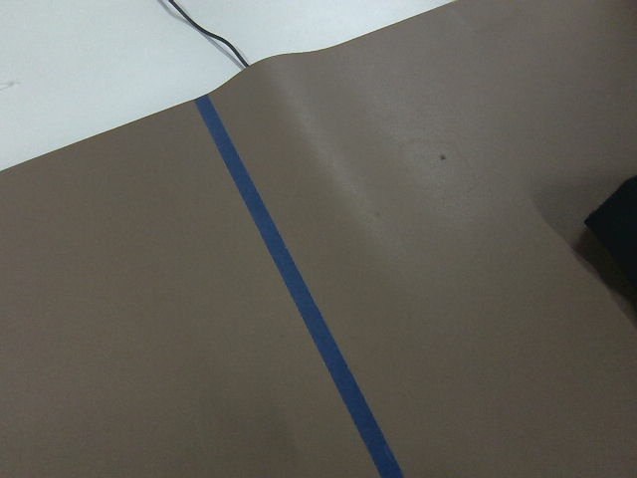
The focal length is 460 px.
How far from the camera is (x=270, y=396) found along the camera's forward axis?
0.779 ft

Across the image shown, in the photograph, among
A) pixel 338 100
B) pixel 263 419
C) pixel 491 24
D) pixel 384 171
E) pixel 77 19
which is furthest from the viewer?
pixel 77 19

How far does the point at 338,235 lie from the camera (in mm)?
274

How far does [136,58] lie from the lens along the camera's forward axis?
47.1 centimetres

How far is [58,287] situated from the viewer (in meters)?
0.263

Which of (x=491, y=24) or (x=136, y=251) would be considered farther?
(x=491, y=24)

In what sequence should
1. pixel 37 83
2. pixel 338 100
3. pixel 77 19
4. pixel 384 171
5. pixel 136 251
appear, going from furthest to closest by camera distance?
pixel 77 19 → pixel 37 83 → pixel 338 100 → pixel 384 171 → pixel 136 251

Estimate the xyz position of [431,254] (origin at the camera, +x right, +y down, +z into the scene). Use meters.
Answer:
(0.065, 0.007, 0.267)

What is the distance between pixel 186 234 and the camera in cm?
27.5

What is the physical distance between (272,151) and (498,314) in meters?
0.167

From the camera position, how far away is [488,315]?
0.824 feet

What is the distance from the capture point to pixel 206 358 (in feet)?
0.806

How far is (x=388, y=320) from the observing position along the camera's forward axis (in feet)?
0.826

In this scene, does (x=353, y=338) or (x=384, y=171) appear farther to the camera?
(x=384, y=171)

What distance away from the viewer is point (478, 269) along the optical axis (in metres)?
0.262

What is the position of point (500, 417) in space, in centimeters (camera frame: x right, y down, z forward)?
(9.0, 8.8, 23.0)

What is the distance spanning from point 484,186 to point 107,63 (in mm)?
393

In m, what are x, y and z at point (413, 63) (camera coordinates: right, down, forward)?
(0.067, -0.127, 0.329)

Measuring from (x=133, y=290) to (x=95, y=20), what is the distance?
377 millimetres

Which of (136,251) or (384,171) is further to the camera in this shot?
(384,171)

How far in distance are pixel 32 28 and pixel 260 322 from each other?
1.478 ft

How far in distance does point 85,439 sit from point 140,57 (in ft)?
1.248

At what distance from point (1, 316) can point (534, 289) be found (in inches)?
11.68
